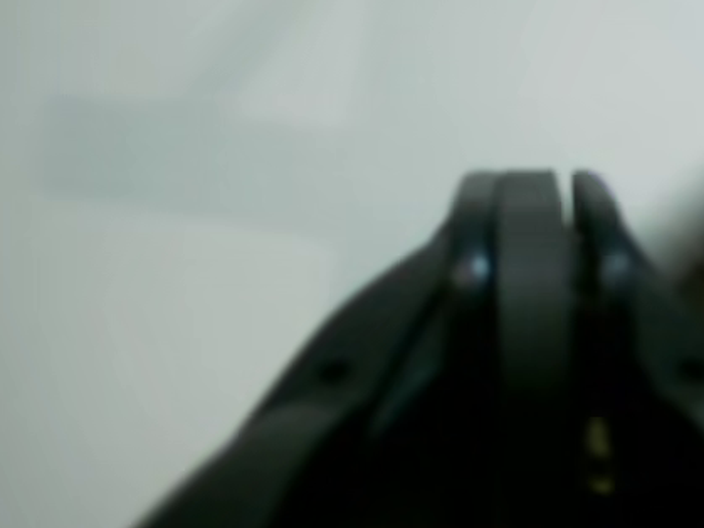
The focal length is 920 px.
the surface at [303, 394] to the surface at [699, 409] dist: 4cm
depth at the surface at [303, 394]: 8cm
Euclidean the surface at [652, 303]–the surface at [180, 523]: 5cm
the surface at [427, 316]/the surface at [180, 523] closer to camera: the surface at [180, 523]
distance camera to the surface at [674, 343]: 9cm
range to the surface at [699, 409]: 7cm
the surface at [652, 303] depth estimate: 9cm
